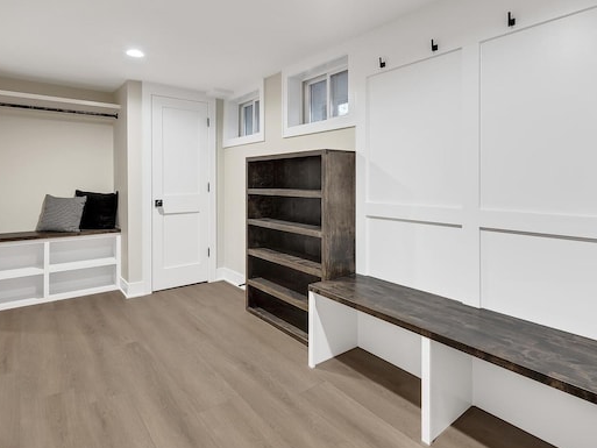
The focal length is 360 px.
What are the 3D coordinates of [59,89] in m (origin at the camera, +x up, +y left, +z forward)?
(1.52, 2.68, 3.84)

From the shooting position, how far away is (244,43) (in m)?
2.83

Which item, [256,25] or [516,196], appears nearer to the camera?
[516,196]

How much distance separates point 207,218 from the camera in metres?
4.47

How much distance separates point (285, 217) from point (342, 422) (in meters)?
1.95

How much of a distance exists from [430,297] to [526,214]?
2.42 feet

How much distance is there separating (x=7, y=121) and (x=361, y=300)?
13.6ft

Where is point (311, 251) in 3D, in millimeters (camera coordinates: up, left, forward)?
(-245, -107, 3280)

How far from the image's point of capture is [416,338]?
2480mm

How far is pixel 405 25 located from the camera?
2396 millimetres

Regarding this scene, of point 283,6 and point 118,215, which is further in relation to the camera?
point 118,215

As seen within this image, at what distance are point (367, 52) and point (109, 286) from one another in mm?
3751

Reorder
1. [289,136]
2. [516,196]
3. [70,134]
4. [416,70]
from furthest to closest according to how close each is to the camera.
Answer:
1. [70,134]
2. [289,136]
3. [416,70]
4. [516,196]

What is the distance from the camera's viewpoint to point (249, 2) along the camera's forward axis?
2.18m

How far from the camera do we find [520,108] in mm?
1911

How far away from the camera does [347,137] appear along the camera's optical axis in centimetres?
287

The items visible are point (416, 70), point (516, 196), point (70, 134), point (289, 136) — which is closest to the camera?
point (516, 196)

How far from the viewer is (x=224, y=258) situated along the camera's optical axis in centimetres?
467

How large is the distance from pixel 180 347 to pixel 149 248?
1583mm

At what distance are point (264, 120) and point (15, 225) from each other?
2988mm

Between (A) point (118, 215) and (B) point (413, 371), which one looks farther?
(A) point (118, 215)

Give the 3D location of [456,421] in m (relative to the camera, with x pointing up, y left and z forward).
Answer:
(-1.06, -0.84, 2.05)

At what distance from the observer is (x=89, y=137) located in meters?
4.20
